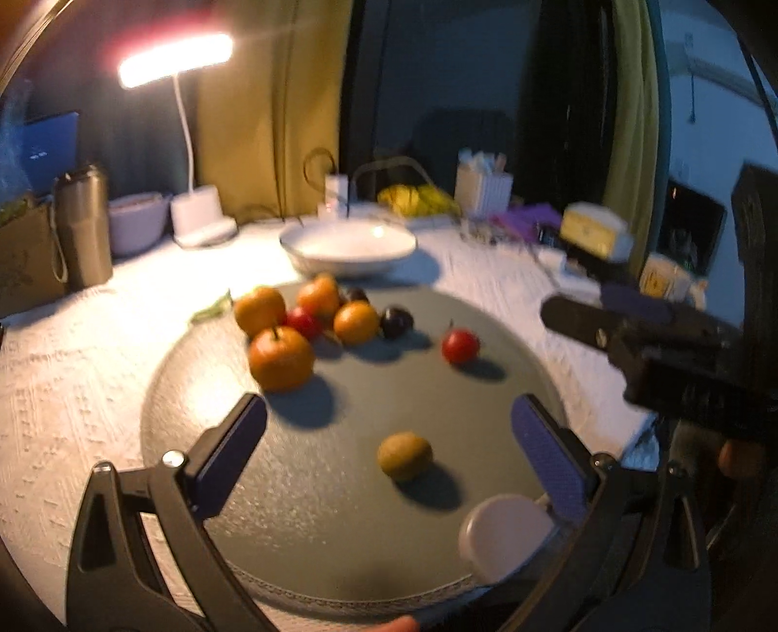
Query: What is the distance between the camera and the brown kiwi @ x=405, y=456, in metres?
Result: It's about 0.133 metres away.
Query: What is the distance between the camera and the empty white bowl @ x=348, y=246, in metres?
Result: It's about 0.410 metres away.
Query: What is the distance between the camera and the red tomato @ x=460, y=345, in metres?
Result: It's about 0.213 metres away.
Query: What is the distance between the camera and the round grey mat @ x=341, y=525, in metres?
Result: It's about 0.117 metres away.
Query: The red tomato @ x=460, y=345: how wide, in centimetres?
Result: It measures about 3.0 centimetres.
